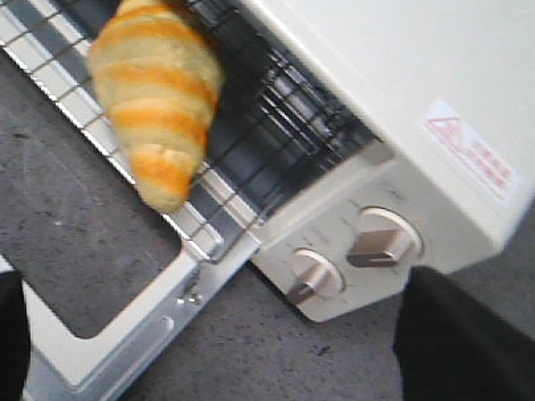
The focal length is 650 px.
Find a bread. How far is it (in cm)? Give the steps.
Position in the image: (155, 68)
Edge pixels: (108, 116), (220, 67)
Size in pixels = sqrt((220 - 108)**2 + (116 - 67)**2) = 122 px
Actual size ~ 7.1 cm
Distance from the camera = focal length * actual size / size in pixels = 650 * 7.1 / 122 = 37.8 cm
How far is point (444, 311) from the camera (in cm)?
9.7
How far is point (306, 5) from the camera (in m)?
0.308
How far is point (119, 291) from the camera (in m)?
0.418
